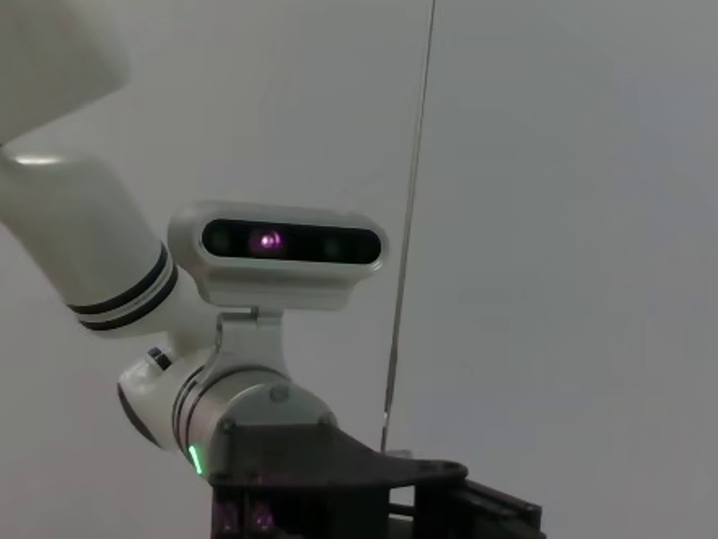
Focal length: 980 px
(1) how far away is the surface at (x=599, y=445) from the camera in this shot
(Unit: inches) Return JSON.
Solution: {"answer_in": 30.8}
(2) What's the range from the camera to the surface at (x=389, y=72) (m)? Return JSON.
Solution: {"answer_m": 0.778}
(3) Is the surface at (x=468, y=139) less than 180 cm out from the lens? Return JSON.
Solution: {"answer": true}
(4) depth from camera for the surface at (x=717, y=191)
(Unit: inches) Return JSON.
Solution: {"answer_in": 30.7}
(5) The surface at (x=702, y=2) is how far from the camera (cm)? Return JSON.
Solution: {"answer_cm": 77.5}
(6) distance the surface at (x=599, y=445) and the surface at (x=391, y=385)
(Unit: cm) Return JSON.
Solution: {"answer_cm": 17.5}
